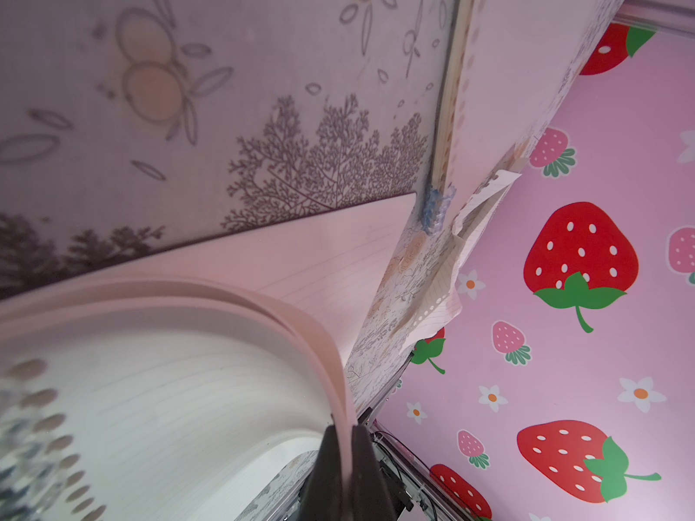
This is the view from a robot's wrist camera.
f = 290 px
Along the camera's viewing axis, pixel <484, 478> is six hundred seventy-five millimetres out.
From where the picture was taken, pixel <154, 450> is about ninety-nine millimetres away.
Pixel <495, 287> sits six hundred three millimetres from the camera.
The distance between the lens and pixel <437, 145> is one hundred fifty-two millimetres.
The Euclidean distance from pixel <675, 420> to pixel <623, 53> measures five hundred sixty-four millimetres.
